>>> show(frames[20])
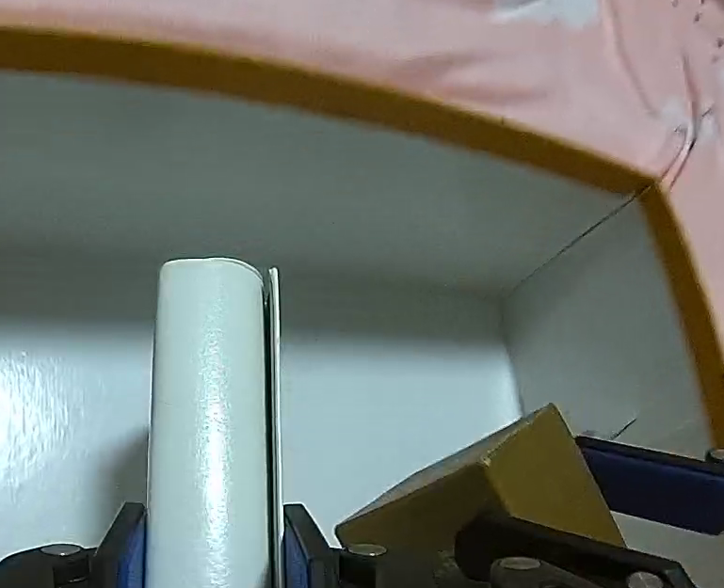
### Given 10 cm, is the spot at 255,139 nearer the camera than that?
No

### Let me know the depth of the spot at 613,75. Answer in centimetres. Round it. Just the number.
61

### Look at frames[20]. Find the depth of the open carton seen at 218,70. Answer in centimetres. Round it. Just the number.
18

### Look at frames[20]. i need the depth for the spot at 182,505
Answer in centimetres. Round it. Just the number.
13

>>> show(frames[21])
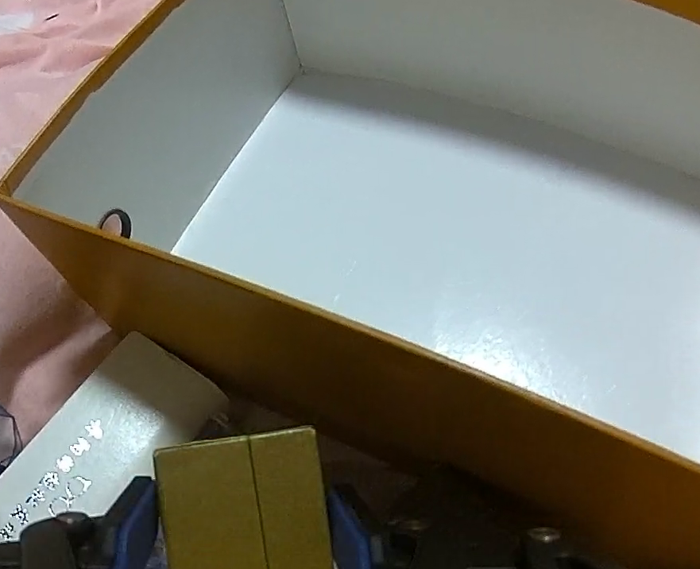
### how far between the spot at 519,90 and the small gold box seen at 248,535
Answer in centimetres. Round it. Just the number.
28

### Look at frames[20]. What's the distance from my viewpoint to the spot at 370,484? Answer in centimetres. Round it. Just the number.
28

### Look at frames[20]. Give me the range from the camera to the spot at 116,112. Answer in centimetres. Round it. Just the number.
19

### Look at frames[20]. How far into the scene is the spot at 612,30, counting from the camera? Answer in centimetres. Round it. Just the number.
67

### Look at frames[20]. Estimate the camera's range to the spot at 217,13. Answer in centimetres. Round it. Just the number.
35

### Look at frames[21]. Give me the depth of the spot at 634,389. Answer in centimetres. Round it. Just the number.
25

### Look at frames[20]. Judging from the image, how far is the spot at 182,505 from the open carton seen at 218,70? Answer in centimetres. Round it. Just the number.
12

